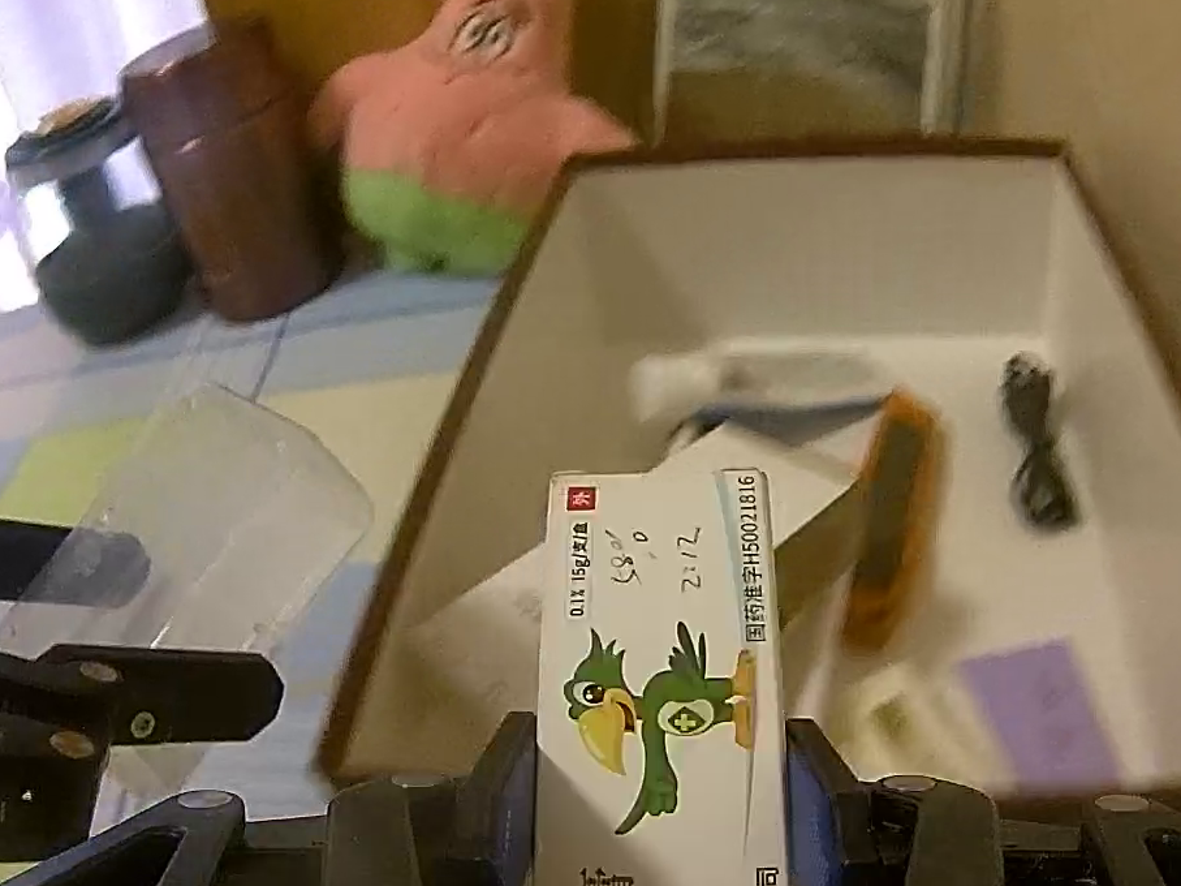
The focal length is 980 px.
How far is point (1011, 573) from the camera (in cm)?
38.8
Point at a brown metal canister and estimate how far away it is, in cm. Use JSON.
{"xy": [218, 107], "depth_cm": 52.9}
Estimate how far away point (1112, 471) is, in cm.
37.5
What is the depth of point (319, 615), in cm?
42.3
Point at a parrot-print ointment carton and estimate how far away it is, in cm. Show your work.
Position in the image: (659, 831)
Opposite edges: (538, 738), (781, 738)
Size in the image = 781 - 538 = 243 px
True size: about 3.3 cm
Distance from the camera = focal length * true size / size in the image = 980 * 3.3 / 243 = 13.3 cm
